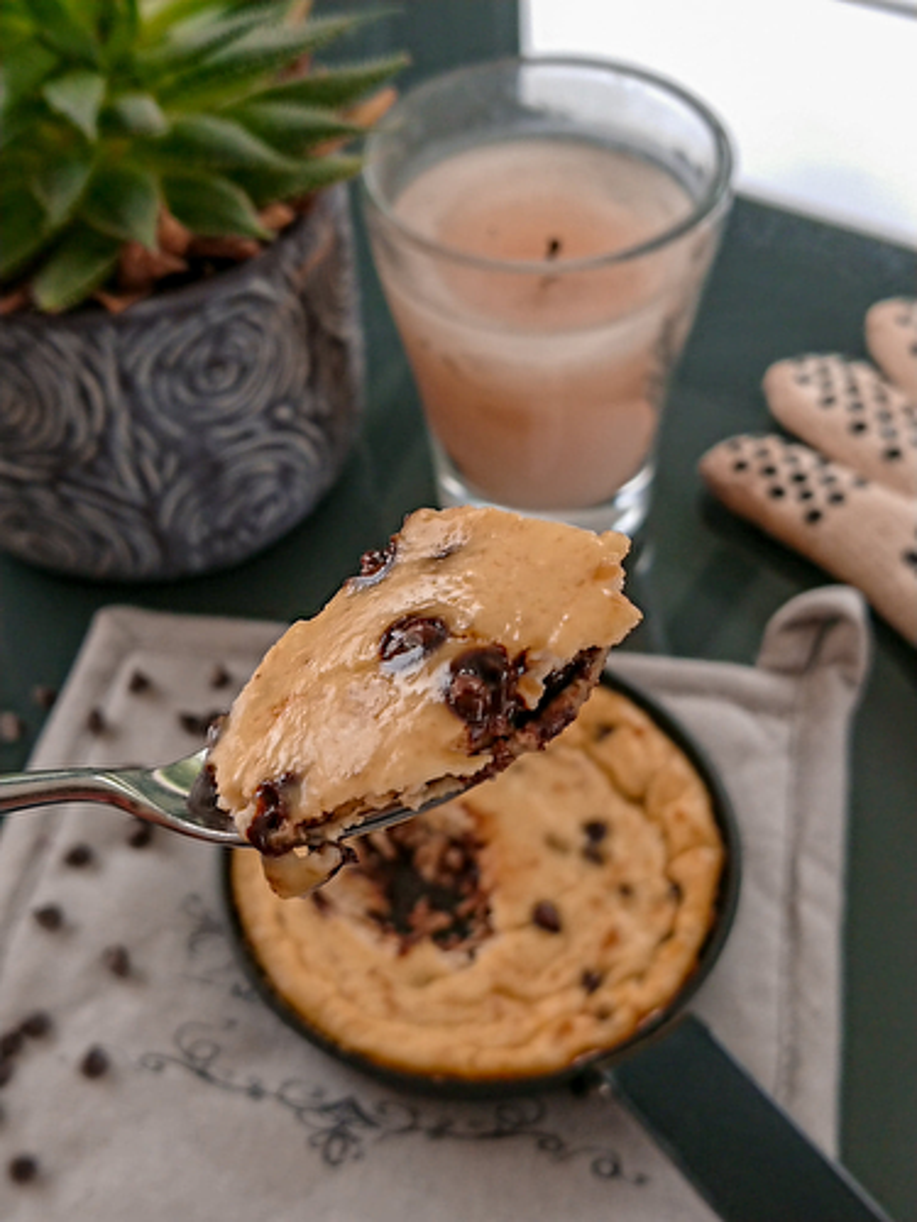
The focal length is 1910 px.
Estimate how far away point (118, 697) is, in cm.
54.6
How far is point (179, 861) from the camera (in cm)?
51.1
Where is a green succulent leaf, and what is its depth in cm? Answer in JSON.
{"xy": [248, 62], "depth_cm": 49.1}
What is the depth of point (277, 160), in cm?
49.3
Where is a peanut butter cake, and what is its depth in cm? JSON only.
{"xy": [507, 912], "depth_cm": 48.4}
